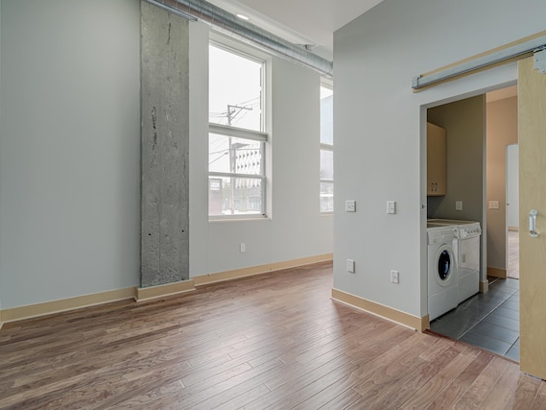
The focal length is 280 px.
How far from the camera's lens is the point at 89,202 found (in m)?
3.29

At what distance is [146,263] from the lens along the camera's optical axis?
11.7 feet

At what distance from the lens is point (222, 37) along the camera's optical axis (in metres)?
4.21

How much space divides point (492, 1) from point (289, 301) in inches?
131

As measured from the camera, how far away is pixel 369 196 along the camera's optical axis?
2.98m

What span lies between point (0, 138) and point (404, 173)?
3.92 meters

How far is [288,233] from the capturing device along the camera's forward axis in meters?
5.03

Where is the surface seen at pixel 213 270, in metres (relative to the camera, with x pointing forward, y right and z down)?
(4.20, -0.87, 0.96)

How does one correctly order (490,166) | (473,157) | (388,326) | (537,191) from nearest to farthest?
(537,191) → (388,326) → (473,157) → (490,166)

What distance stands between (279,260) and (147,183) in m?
2.49

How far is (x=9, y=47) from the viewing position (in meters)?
2.86

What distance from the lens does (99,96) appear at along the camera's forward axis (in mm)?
3311

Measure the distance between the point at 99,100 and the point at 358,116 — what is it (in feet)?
9.71

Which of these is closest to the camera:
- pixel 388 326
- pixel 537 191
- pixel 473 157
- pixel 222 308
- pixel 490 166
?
pixel 537 191

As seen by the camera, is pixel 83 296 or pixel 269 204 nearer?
pixel 83 296

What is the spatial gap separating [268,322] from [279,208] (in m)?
2.36

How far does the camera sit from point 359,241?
10.2 feet

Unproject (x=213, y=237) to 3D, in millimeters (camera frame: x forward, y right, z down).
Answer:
(4197, -873, 482)

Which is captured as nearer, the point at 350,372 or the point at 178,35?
the point at 350,372

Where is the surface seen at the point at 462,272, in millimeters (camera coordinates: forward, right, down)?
(3239, 2208, 781)

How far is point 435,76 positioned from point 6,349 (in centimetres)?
419

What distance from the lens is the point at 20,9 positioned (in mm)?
2899

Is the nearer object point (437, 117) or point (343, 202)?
point (343, 202)
